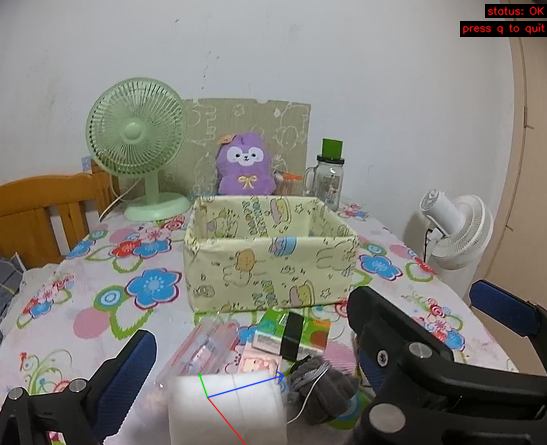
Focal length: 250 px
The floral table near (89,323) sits 23.4cm from the camera.
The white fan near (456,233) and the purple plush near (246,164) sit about 70.1cm from each other.
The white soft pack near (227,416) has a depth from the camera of 13.7cm.
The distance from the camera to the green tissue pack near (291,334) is 22.4cm.
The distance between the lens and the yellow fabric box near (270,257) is 26.1cm.
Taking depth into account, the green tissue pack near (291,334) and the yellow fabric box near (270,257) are 8.0cm apart.
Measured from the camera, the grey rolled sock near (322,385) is 16.9cm away.
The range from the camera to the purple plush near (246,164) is 60.6cm.
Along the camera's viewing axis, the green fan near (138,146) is 43.3cm out.
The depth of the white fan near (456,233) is 69.2cm.
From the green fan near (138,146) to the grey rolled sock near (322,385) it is 49.0cm.
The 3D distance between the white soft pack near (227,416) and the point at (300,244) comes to 17.9cm.
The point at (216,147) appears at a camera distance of 68.1cm.
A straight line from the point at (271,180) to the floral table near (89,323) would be 51.0cm long.
